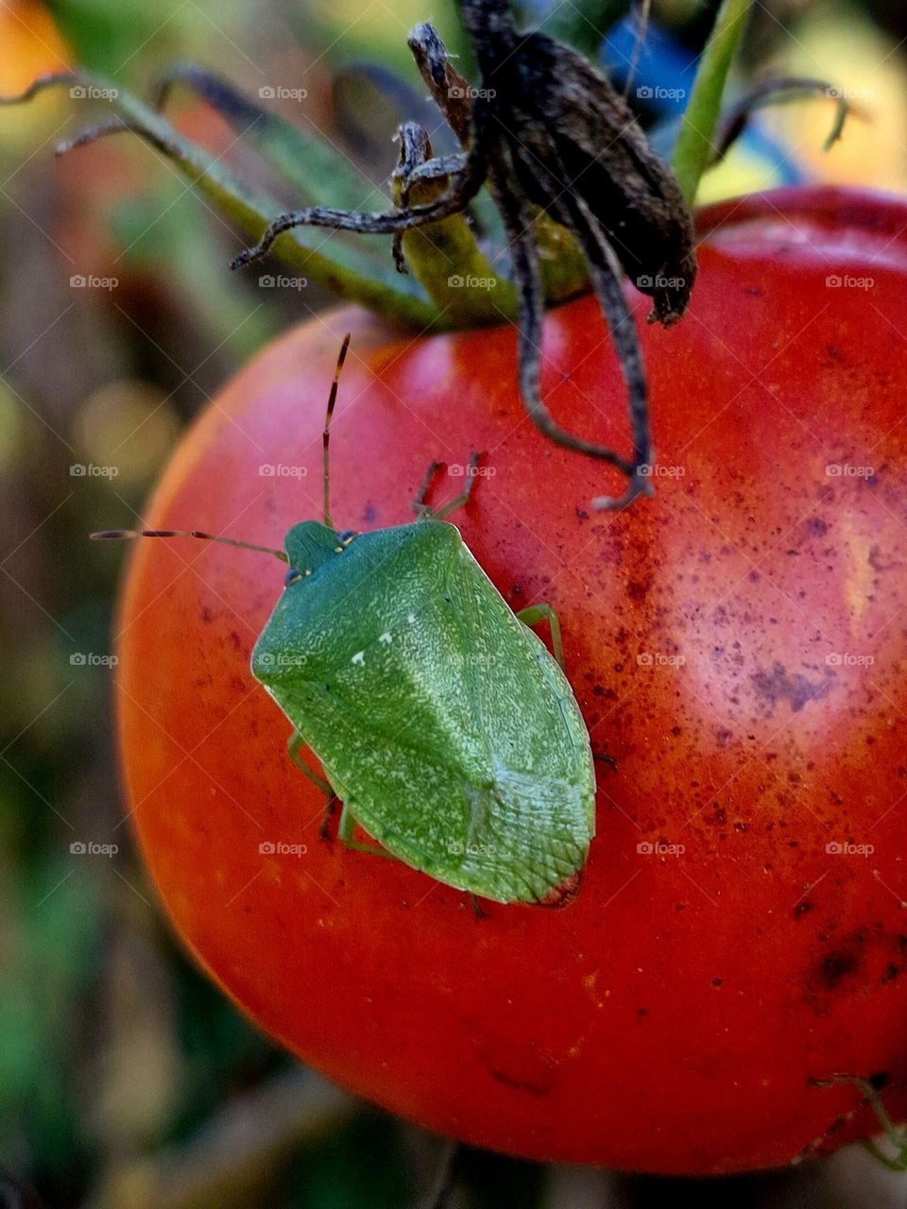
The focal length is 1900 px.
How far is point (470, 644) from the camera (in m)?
0.060
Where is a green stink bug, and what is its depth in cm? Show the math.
Location: (427, 704)
Edges: (301, 525), (562, 902)
Size in the image = sqrt((562 - 301)^2 + (902 - 525)^2) = 459 px
Real size: about 1.5 cm
Depth = focal length * real size / size in the image = 1900 * 1.5 / 459 = 6.2 cm
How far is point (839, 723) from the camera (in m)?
0.058
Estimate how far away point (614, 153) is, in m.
0.056
